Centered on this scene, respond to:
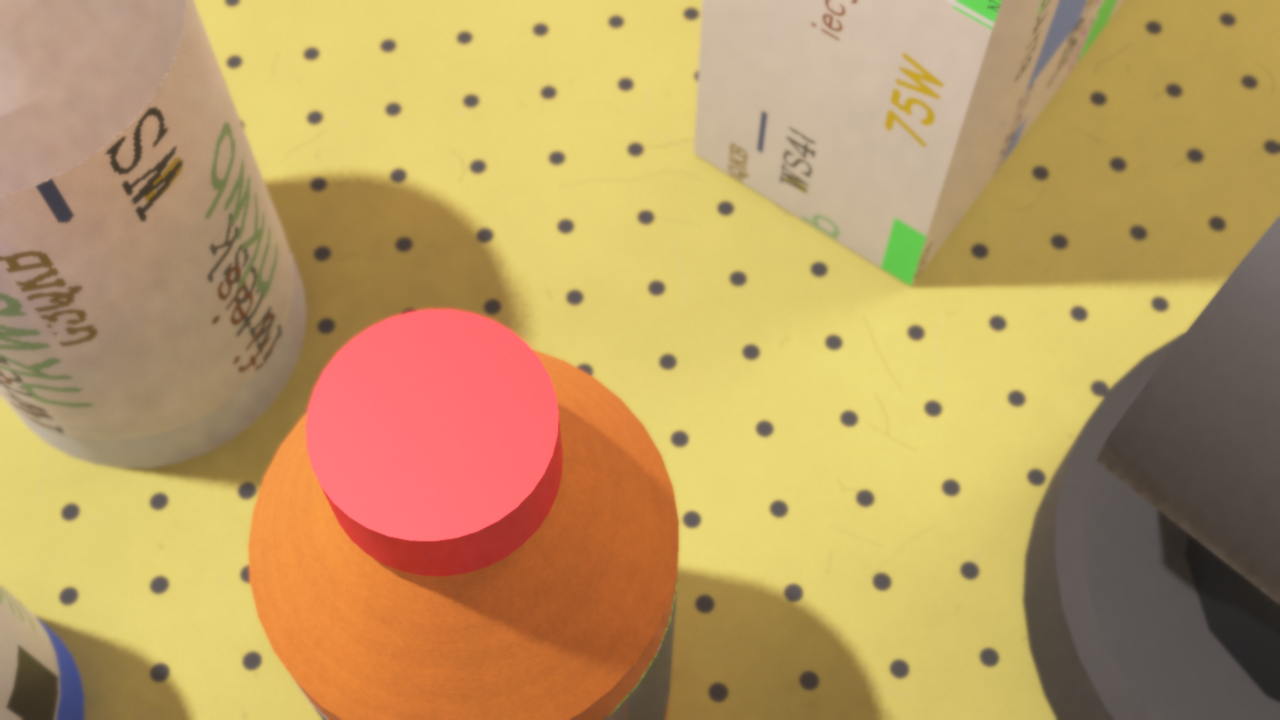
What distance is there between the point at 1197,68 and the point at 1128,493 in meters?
0.129

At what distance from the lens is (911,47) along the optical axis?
288mm

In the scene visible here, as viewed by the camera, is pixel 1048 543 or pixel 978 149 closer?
pixel 1048 543

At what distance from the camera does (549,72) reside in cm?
37.6

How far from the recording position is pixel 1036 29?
0.306 m

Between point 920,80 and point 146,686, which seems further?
point 146,686

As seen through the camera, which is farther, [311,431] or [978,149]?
[978,149]

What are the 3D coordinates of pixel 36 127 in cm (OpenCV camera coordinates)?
(-8.5, -3.3, 23.2)

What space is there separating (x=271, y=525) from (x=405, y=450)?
0.040 meters

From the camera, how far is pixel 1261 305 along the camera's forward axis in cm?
21.3

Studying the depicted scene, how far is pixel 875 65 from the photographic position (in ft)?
0.980

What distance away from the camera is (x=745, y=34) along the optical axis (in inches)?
12.49

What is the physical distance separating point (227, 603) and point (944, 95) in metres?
0.167

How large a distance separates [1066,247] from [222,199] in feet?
0.589

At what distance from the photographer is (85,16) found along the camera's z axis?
229mm

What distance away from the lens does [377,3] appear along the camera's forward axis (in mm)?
385

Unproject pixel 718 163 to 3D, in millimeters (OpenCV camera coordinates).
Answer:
(17, -43, 363)

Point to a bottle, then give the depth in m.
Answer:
[467,535], 0.190 m
